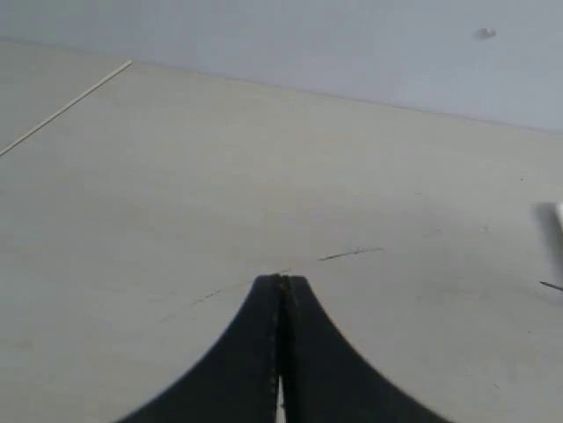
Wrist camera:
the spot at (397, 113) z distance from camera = 64.9 cm
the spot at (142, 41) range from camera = 68.0 cm
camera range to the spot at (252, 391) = 6.6 cm
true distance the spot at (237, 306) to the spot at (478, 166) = 37.1 cm
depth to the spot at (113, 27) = 67.5 cm
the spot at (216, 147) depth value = 51.7 cm
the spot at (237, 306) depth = 33.0 cm
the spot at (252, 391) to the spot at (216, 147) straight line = 46.4 cm
